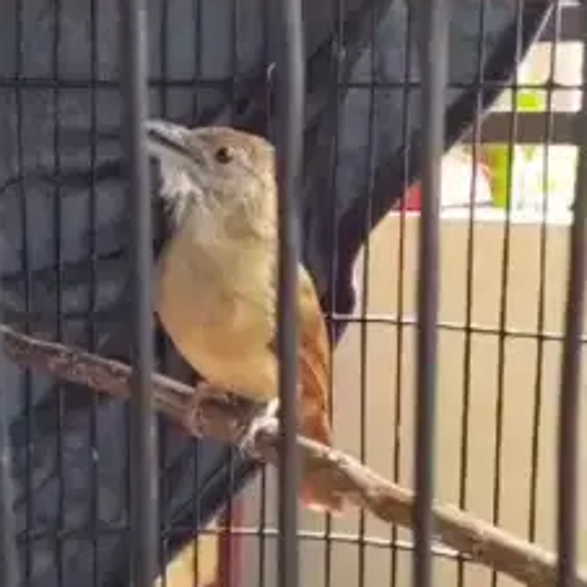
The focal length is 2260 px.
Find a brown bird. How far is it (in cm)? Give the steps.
Position in the image: (235, 281)
Opposite edges: (183, 125), (307, 505)
Apparent size = sqrt((307 - 183)^2 + (505 - 125)^2) = 400 px
Real size ≈ 17.0 cm
Depth = focal length * real size / apparent size = 2260 * 17.0 / 400 = 96.0 cm
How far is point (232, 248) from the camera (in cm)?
96.3
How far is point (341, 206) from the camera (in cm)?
103.5
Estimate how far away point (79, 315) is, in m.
1.003
